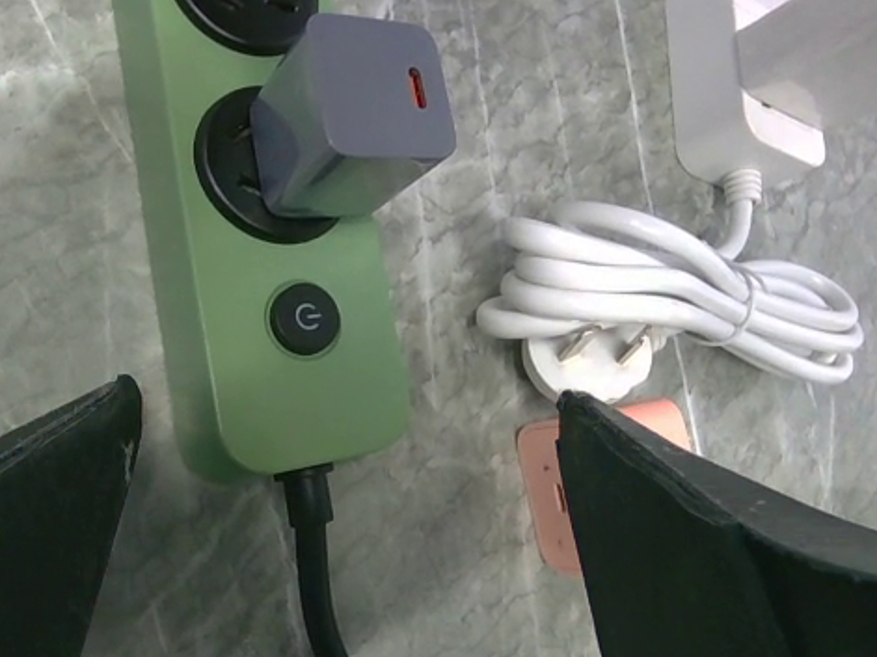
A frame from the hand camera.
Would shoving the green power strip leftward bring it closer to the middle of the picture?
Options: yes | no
no
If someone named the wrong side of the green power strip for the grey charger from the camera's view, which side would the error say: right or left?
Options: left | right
left
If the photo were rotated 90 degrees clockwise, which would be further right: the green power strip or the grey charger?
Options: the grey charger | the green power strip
the grey charger
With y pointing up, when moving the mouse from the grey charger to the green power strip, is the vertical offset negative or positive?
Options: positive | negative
negative
